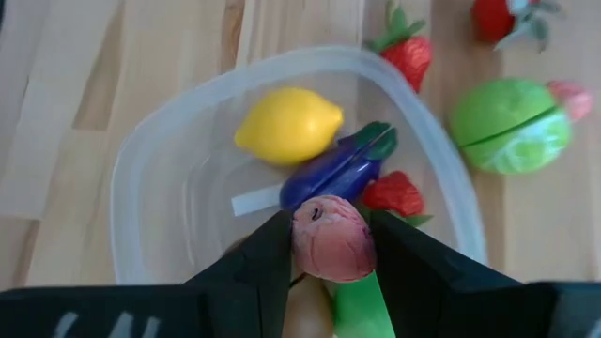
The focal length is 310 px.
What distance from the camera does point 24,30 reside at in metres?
0.250

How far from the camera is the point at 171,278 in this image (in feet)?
0.632

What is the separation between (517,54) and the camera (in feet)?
0.603

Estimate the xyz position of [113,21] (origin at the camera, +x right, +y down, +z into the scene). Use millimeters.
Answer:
(-152, -118, 237)

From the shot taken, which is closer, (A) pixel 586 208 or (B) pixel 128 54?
(A) pixel 586 208

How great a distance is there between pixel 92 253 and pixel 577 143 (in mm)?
309

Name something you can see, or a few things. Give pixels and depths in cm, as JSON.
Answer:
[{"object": "strawberry", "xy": [392, 195], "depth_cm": 14.7}, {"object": "yellow lemon", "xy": [286, 126], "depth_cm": 15.7}, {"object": "purple eggplant", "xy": [333, 169], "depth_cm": 15.3}]

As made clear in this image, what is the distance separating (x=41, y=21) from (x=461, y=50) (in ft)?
1.065

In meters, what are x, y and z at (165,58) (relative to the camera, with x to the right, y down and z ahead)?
(-0.103, -0.082, 0.223)

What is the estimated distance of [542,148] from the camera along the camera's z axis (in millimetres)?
141

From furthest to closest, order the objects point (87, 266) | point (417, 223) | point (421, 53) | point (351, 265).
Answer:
point (87, 266), point (421, 53), point (417, 223), point (351, 265)

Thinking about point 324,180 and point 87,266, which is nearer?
point 324,180

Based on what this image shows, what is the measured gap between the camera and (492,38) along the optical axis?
18.0cm

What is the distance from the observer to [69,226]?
0.211 metres

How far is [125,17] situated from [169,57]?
57 millimetres

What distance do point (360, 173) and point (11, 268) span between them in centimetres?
25.0

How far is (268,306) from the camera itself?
6.6 centimetres

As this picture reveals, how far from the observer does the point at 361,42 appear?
0.201 m
